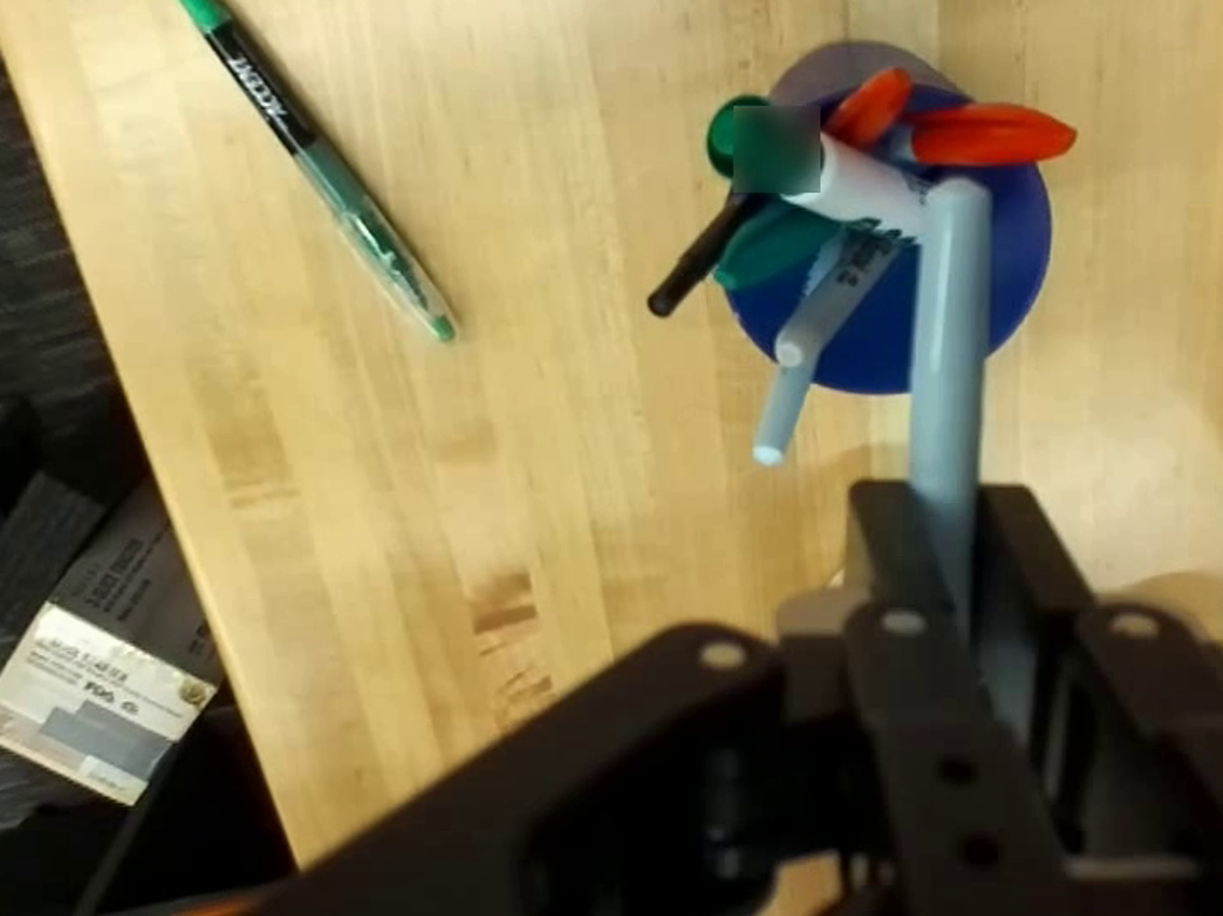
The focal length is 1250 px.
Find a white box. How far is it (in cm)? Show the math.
Position in the image: (106, 684)
Opposite edges: (50, 598), (201, 706)
Size in the image = sqrt((201 - 50)^2 + (706 - 598)^2) = 186 px
True size ≈ 18.9 cm
Depth = focal length * true size / size in the image = 1250 * 18.9 / 186 = 127.0 cm
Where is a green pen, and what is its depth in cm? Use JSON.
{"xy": [364, 224], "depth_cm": 39.9}
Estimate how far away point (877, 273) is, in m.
0.32
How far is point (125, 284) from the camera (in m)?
0.43
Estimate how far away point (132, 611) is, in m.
1.38
